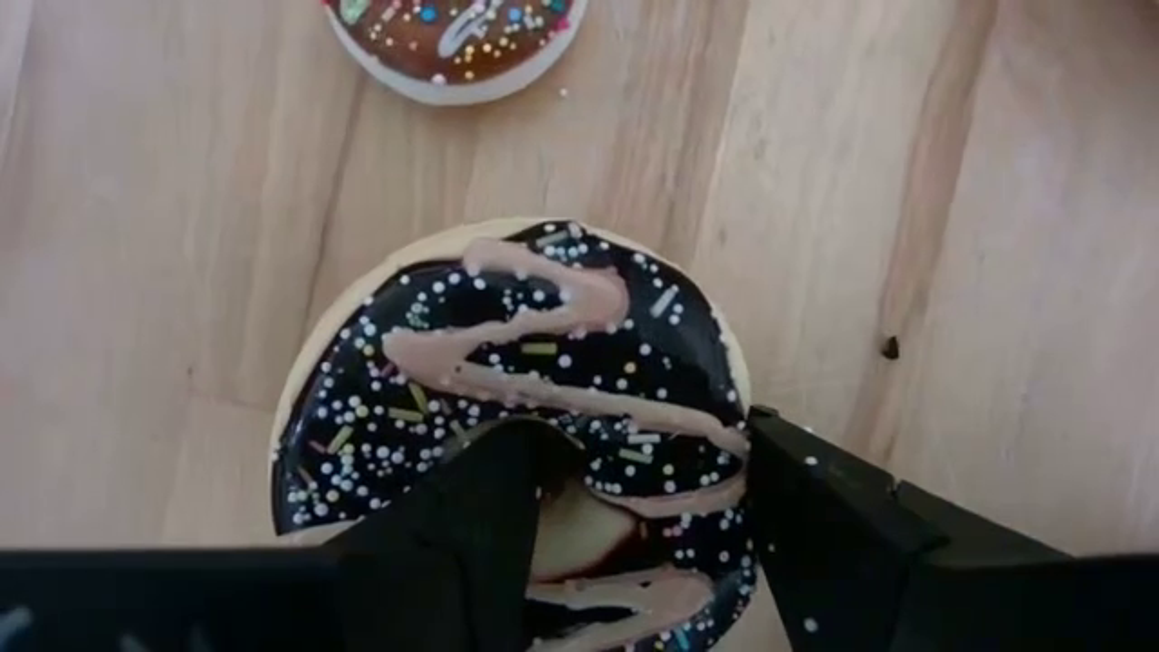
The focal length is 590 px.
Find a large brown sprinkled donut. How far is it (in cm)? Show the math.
Location: (526, 317)
Edge pixels: (273, 438), (744, 433)
Size in pixels = √((744 - 273)² + (438 - 433)²) = 471 px
Real size ≈ 7.0 cm
Depth = focal length · real size / size in pixels = 590 · 7.0 / 471 = 8.8 cm
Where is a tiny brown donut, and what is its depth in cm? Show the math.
Location: (457, 51)
Edge pixels: (350, 52), (562, 52)
Size in pixels = 562 - 350 = 212 px
Real size ≈ 3.6 cm
Depth = focal length · real size / size in pixels = 590 · 3.6 / 212 = 10.0 cm
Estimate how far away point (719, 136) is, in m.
0.105
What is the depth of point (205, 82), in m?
0.104
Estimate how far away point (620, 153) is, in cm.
10.5
